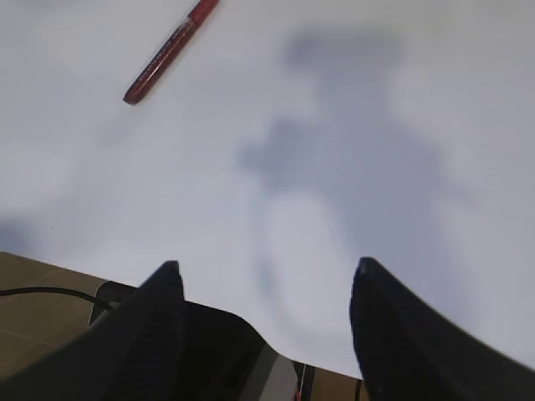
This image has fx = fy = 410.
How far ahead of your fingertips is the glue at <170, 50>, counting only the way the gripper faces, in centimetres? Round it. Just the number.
30
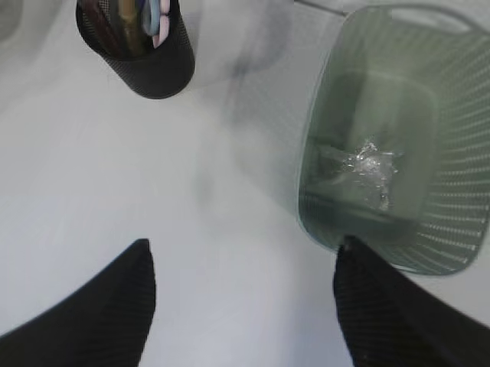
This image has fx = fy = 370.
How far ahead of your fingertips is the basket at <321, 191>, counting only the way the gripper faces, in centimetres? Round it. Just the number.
23
